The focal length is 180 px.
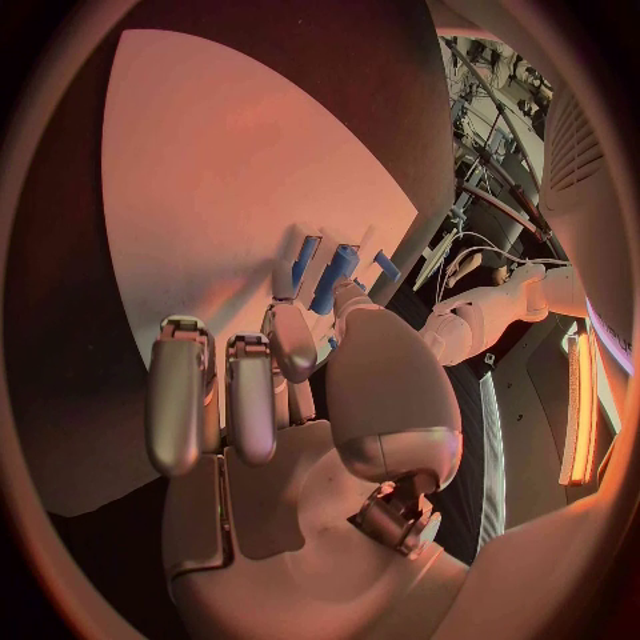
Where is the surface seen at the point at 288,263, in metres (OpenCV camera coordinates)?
(-0.020, -0.035, 0.135)

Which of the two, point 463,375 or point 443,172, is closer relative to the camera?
point 443,172

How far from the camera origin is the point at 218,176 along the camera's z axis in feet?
0.225

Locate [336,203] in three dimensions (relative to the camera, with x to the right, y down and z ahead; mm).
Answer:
(18, -78, 138)

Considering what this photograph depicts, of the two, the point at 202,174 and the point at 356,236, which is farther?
the point at 356,236

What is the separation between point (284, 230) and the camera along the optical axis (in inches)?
4.74

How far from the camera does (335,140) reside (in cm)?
9.7

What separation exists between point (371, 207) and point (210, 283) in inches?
6.60

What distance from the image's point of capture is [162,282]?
0.077 meters

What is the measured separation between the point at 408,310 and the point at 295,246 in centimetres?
236.5

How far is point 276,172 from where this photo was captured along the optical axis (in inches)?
3.49

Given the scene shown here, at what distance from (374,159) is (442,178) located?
27.5 centimetres

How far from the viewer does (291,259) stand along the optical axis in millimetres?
133

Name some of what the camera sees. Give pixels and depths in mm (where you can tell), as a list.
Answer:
- board (240,175): 76 mm
- blue peg (334,279)

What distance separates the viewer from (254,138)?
6.8cm

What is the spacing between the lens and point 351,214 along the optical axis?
6.33 inches

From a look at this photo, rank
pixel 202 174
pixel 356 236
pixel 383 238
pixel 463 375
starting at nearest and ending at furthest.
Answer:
pixel 202 174 < pixel 356 236 < pixel 383 238 < pixel 463 375

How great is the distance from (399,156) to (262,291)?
18.2 cm
